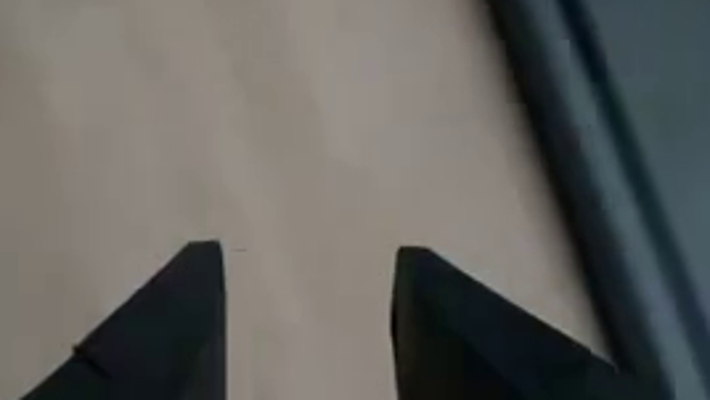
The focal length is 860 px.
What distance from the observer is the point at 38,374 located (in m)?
0.336

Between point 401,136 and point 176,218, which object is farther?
point 401,136

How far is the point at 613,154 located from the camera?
55.9 cm

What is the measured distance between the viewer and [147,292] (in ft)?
0.291

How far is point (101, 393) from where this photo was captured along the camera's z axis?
0.218 feet

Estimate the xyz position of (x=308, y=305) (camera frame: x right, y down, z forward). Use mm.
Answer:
(-24, 50, 416)

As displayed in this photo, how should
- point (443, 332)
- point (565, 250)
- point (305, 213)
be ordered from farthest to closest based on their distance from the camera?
point (565, 250)
point (305, 213)
point (443, 332)

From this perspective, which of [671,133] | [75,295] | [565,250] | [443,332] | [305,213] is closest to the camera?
[443,332]

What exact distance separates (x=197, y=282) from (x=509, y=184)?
0.427 metres

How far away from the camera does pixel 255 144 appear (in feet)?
1.357

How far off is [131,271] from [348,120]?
0.471 feet

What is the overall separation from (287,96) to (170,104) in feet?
0.212

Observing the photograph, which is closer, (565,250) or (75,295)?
(75,295)

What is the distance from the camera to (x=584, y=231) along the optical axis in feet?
1.739

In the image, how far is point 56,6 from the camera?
1.195ft

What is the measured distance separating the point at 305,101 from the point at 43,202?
14.6 centimetres

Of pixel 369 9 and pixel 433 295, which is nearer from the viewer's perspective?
pixel 433 295

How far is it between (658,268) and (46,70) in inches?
15.60

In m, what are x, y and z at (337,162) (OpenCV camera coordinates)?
(-0.010, -0.019, 0.440)

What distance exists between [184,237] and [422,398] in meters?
0.300

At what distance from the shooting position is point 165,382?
2.72 inches

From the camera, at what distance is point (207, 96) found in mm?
402

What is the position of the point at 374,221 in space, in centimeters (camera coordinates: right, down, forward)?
(0.8, 1.0, 44.7)
